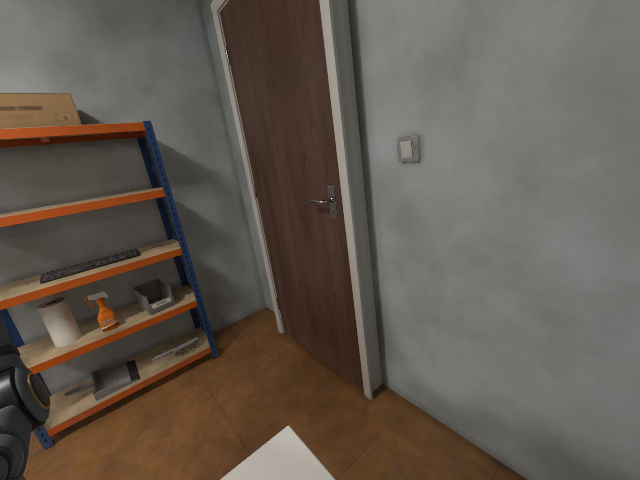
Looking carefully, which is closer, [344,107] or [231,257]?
[344,107]

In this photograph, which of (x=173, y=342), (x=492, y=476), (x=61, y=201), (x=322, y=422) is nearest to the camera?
(x=492, y=476)

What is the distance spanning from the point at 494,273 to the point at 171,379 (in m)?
1.892

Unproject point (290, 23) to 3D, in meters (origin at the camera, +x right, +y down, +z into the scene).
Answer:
(-0.117, -0.861, 1.145)

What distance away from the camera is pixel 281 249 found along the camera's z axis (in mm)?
1762

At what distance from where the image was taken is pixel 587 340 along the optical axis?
78.1 centimetres

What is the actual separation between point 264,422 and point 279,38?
5.798ft

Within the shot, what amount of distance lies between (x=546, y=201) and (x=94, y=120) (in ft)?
6.981

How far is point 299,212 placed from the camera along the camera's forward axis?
1.490 metres

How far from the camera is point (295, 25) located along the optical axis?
3.700 feet

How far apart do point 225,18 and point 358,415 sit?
6.914ft

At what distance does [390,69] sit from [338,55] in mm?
203

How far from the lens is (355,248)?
1.218 m

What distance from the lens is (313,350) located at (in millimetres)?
1827

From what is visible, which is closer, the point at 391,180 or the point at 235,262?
the point at 391,180

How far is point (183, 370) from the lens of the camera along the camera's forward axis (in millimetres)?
1870

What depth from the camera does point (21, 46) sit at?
140.6cm

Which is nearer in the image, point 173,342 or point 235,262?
point 173,342

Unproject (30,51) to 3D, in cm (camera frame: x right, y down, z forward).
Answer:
(-143.3, -93.3, 142.7)

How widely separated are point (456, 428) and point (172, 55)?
254.2 cm

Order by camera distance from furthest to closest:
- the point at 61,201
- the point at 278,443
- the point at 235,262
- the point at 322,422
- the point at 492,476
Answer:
the point at 235,262 > the point at 61,201 > the point at 322,422 > the point at 492,476 > the point at 278,443

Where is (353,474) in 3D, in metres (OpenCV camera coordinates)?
(0.133, 0.928, 1.140)

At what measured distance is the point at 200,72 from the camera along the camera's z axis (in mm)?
1919
